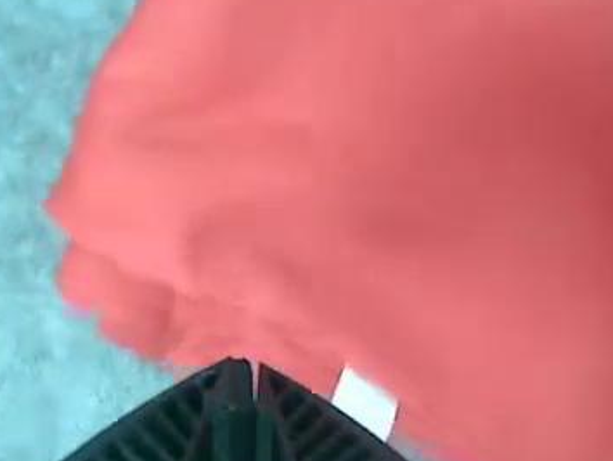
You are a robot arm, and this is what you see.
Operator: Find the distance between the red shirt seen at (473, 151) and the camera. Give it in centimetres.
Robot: 17.9 centimetres
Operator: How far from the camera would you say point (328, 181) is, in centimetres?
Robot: 18.0 centimetres
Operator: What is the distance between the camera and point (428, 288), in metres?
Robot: 0.189 metres
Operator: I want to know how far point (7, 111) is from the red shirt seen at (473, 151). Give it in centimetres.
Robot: 10.5 centimetres
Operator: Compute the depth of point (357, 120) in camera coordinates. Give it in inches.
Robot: 6.9 inches
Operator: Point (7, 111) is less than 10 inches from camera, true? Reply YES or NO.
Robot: YES
